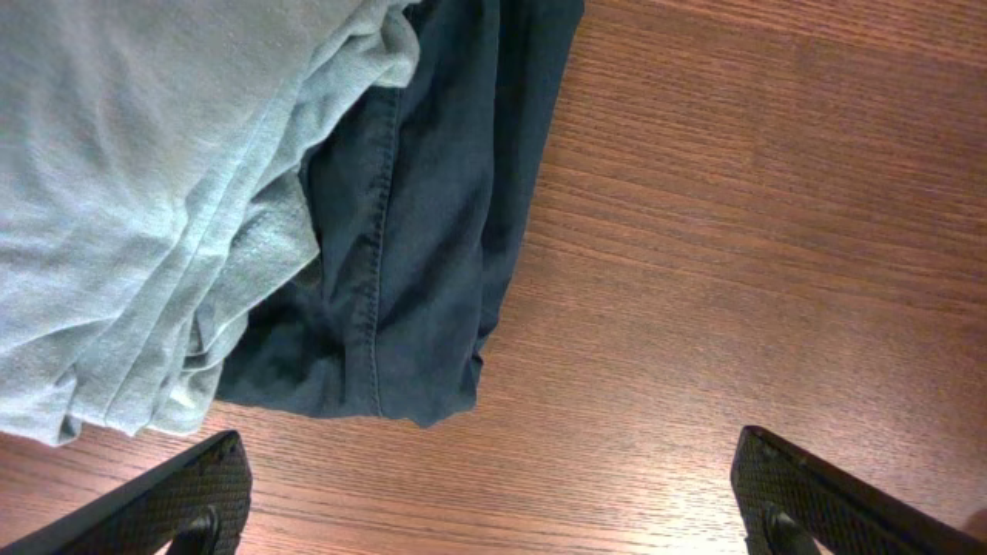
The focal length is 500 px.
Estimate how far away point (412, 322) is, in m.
0.179
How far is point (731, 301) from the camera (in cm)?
22.5
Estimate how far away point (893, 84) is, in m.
0.201
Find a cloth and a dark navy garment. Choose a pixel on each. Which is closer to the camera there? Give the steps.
Cloth: at (170, 105), depth: about 12.0 cm
Dark navy garment: at (361, 341), depth: about 18.3 cm
Depths: 12.0 < 18.3
Closer: cloth
